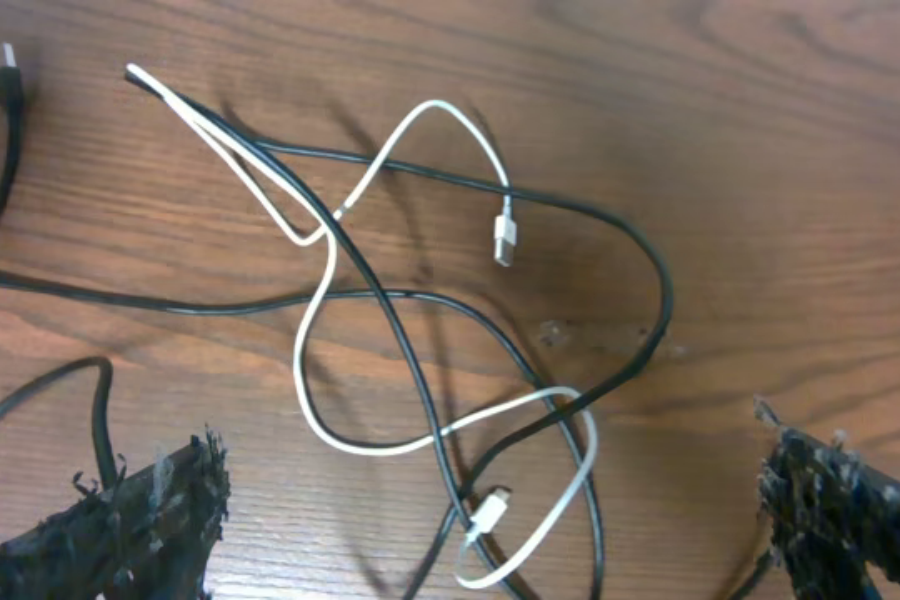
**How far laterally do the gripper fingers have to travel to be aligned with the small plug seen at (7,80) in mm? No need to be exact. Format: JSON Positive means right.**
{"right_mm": -263}

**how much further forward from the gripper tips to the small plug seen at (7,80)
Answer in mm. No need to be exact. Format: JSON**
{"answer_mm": 244}

